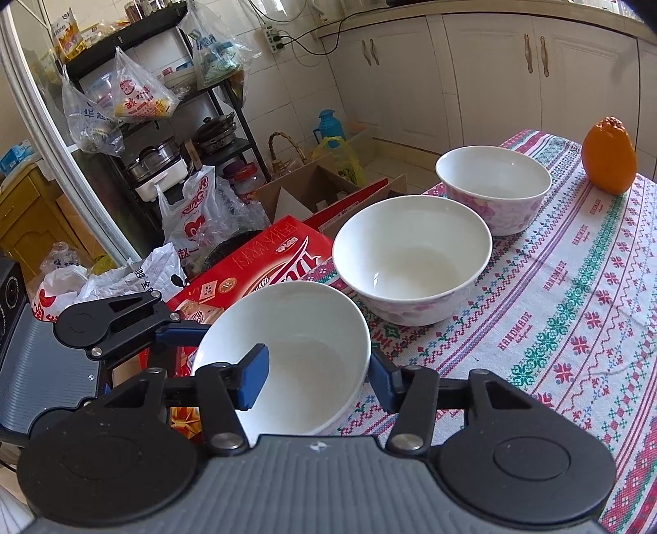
Q: From the camera, how far is the surface at (552, 249) (metres)? Digits only.
A: 0.217
Q: Distance of the surface at (519, 403) from the lens (metres)? Digits only.
A: 0.065
Q: What's the camera's distance to the surface at (151, 323) (metres)? Digits only.
A: 0.180
Q: Camera distance of the surface at (312, 127) (metres)? Digits only.
A: 1.619
Q: How far is the surface at (306, 77) from me, looking through this camera (metres)? Digits only.
A: 1.442
Q: So how far away from us is the surface at (458, 129) in this picture (metres)? Digits only.
A: 1.101
